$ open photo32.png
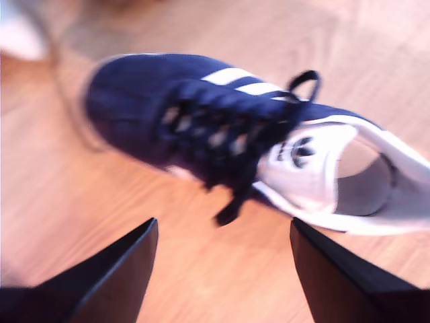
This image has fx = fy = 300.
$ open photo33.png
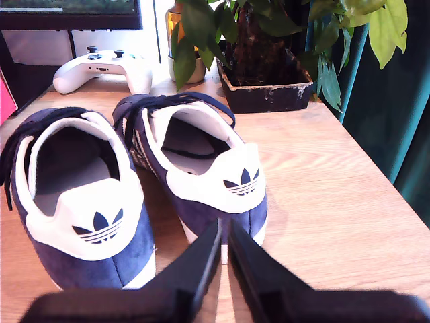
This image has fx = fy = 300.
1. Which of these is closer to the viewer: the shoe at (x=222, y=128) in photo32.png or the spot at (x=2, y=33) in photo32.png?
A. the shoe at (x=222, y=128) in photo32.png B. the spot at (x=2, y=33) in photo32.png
A.
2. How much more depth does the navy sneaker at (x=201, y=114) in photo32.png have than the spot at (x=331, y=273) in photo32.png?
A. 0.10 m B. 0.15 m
A.
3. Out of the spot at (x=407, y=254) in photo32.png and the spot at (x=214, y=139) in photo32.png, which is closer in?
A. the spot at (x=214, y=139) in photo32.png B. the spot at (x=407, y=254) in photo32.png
A.
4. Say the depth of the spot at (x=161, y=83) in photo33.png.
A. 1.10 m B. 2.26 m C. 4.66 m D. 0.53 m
D.
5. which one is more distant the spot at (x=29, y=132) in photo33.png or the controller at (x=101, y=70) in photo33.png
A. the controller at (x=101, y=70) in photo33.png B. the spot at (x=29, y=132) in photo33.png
A.
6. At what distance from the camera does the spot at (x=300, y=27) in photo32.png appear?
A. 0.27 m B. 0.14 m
A.
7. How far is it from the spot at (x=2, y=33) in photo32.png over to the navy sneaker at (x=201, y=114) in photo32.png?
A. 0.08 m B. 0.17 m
B.
